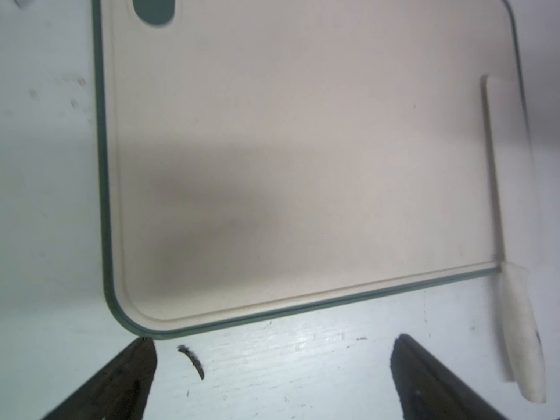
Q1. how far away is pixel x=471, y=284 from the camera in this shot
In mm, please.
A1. Pixel x=471, y=284 is at a depth of 234 mm.

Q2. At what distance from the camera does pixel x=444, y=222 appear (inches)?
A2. From the lens, pixel x=444, y=222 is about 8.9 in away.

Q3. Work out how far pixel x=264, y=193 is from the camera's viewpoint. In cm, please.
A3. The distance between the lens and pixel x=264, y=193 is 18.1 cm.

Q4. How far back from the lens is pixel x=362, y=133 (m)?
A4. From where the picture was taken, pixel x=362, y=133 is about 0.207 m away.

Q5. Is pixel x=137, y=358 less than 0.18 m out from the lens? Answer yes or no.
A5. Yes.

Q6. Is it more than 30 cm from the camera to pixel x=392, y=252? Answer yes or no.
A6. No.

